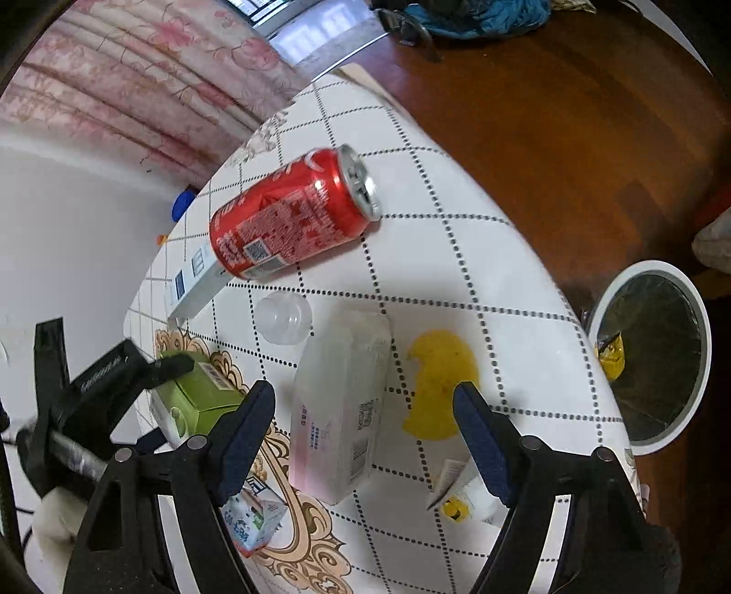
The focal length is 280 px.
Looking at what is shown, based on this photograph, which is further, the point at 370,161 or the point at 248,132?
the point at 248,132

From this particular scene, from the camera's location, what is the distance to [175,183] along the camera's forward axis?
0.95 m

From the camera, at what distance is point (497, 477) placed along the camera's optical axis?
66 millimetres

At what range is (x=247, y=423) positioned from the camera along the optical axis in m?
0.08

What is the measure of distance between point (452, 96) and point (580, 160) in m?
0.41

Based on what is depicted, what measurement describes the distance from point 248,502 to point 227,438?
168 millimetres

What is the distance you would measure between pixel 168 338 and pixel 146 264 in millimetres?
692

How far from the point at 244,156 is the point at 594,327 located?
1.467ft

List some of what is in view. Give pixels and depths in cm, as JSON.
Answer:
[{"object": "white pack", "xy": [343, 407], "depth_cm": 13.4}]

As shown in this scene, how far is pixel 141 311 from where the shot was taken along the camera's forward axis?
0.35 meters

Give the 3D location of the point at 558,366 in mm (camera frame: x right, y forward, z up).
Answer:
(113, 131, -32)

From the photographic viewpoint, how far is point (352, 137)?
8.16 inches

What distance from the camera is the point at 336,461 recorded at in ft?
0.43

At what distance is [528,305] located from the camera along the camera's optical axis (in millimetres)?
143

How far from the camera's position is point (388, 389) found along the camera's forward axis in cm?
17.2

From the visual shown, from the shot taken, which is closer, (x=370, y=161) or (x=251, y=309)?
(x=370, y=161)

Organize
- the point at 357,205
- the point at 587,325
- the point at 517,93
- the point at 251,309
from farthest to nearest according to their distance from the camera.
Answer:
the point at 517,93 > the point at 587,325 > the point at 251,309 > the point at 357,205

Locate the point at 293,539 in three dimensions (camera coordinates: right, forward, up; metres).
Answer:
(-0.063, 0.192, -0.211)
